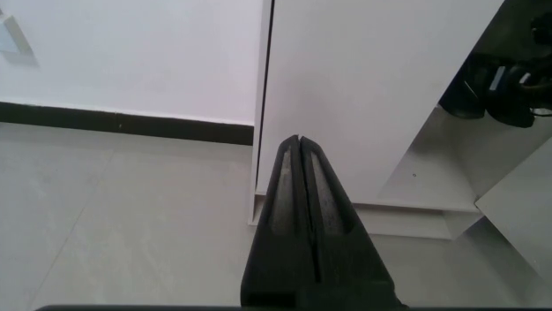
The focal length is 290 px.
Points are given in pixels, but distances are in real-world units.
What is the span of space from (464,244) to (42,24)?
0.958 metres

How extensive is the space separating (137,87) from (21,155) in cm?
30.4

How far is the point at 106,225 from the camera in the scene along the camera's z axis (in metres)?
0.545

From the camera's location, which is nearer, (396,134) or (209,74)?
(396,134)

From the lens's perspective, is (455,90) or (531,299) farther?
(531,299)

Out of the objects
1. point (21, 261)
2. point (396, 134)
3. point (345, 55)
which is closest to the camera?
point (345, 55)

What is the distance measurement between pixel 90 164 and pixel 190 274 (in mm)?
346

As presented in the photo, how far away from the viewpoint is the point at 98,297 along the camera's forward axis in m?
0.464

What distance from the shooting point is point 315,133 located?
1.273 ft

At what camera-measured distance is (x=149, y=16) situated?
0.511 m

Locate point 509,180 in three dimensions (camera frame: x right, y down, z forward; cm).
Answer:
(38.6, 4.2, 46.7)

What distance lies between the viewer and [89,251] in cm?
51.1

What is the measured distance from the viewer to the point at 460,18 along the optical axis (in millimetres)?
276

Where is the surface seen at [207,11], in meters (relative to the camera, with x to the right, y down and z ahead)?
(-0.121, -0.253, 0.503)

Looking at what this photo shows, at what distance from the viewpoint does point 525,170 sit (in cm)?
43.8

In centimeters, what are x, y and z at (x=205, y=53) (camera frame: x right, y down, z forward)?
(-13.9, -19.8, 55.6)

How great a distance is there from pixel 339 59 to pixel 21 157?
2.330 ft

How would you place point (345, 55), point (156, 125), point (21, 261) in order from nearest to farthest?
1. point (345, 55)
2. point (21, 261)
3. point (156, 125)

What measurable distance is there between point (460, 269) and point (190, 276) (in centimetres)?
54.2

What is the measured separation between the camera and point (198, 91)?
2.022 feet

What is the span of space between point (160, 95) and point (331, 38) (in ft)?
1.495

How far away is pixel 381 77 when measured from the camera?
1.066 feet

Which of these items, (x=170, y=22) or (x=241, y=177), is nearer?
(x=170, y=22)
